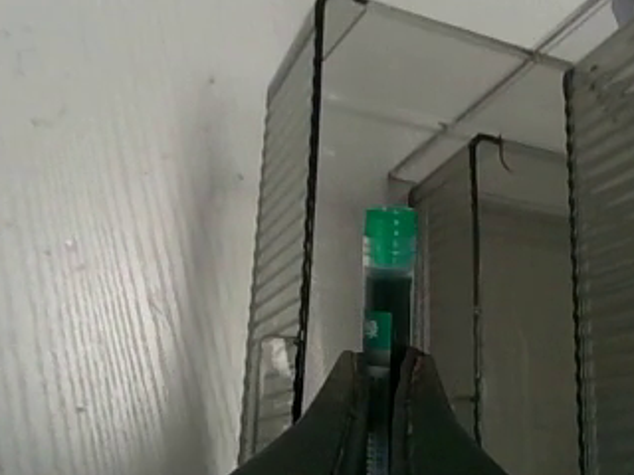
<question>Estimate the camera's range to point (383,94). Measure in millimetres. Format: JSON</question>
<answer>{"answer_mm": 226}</answer>
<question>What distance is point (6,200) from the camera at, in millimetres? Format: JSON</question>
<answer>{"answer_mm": 256}</answer>
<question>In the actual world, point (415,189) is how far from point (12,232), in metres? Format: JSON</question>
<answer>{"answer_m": 0.136}</answer>
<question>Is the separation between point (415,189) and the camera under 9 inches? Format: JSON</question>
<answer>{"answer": false}</answer>
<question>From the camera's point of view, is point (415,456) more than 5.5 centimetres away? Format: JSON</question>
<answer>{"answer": true}</answer>
